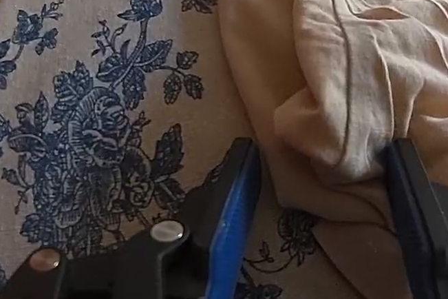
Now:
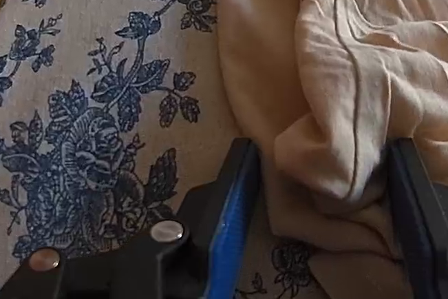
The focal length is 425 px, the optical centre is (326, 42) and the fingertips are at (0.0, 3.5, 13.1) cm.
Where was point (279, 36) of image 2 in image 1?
[278, 15]
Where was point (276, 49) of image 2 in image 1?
[276, 27]
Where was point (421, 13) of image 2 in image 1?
out of view
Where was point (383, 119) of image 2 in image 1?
[380, 90]
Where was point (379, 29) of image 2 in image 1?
[375, 7]
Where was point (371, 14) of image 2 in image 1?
out of view
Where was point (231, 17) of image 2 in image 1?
out of view
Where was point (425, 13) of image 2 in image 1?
out of view
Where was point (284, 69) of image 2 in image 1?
[283, 45]
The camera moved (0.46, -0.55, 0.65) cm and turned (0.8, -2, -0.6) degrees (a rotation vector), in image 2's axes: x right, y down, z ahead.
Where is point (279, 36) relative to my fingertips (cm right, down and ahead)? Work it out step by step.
Same point in image 1: (278, 15)
Lens distortion: small
With the camera's turn undone = (278, 15) rotated by (-0.8, 2, 0.6) degrees = (293, 21)
Parallax in y = 21 - 36 = -15 px
Pixels from centre = 21 - 42 = -21 px
Depth = (focal length * move down - pixels from centre * move ahead) / parallax = (425 * (-0.55) - (-21) * 0.65) / (-15) = (-233.75 - (-13.65)) / (-15) = -220.1 / (-15) = 14.7 cm
Right of the camera = (x - centre x) * depth / focal length = (279 - 326) * 14.7 / 425 = -1.6 cm
Down from the camera = (y - centre y) * depth / focal length = (36 - 42) * 14.7 / 425 = -0.2 cm
Offset = (right, down, depth) - fingertips = (-1.6, -0.2, 14.7) - (0.0, 3.5, 13.1) = (-1.6, -3.7, 1.6) cm
If I closed now, would that point be between the fingertips? no
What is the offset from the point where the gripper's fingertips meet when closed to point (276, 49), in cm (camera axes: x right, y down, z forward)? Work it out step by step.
Same point in image 1: (276, 27)
Lens distortion: small
With the camera's turn undone = (276, 27) rotated by (-0.8, 2, 0.6) degrees = (291, 33)
Parallax in y = 33 - 49 = -16 px
Pixels from centre = 33 - 42 = -9 px
Depth = (focal length * move down - pixels from centre * move ahead) / parallax = (425 * (-0.55) - (-9) * 0.65) / (-16) = (-233.75 - (-5.85)) / (-16) = -227.9 / (-16) = 14.2 cm
Right of the camera = (x - centre x) * depth / focal length = (276 - 326) * 14.2 / 425 = -1.7 cm
Down from the camera = (y - centre y) * depth / focal length = (49 - 42) * 14.2 / 425 = 0.2 cm
Offset = (right, down, depth) - fingertips = (-1.7, 0.2, 14.2) - (0.0, 3.5, 13.1) = (-1.7, -3.3, 1.1) cm
If I closed now, would that point be between the fingertips? no
